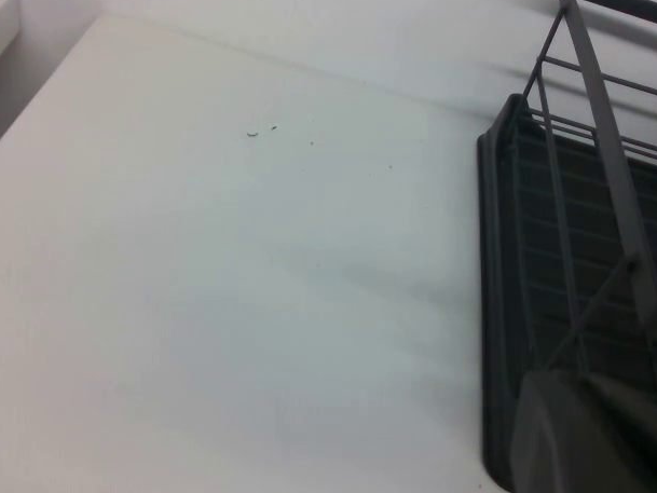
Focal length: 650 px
How much farther the surface at x=17, y=11 is than the surface at x=146, y=433 from the camera: 24 cm.
How much farther the surface at x=470, y=147 is than the surface at x=473, y=310 from the camera: 14 cm.
How much farther the surface at x=246, y=90 is than the surface at x=18, y=484 from the camera: 26 cm.
From the surface at x=246, y=90 to the surface at x=495, y=222 it is 23 cm.
The distance between the lens and the surface at x=495, y=222 is 48 cm.
Measured point to point, the surface at x=473, y=310 and the surface at x=470, y=147 are 19 cm apart.
